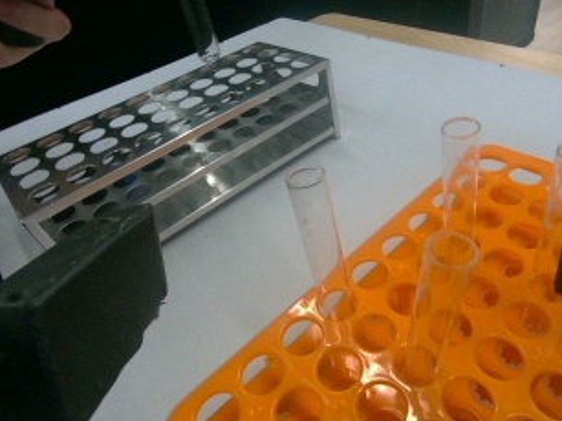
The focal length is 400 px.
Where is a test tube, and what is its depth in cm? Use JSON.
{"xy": [434, 286], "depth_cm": 11.4}
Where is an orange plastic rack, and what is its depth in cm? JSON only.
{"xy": [531, 383], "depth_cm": 14.6}
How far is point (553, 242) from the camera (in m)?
0.157
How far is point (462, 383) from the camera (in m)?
0.151
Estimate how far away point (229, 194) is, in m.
0.316
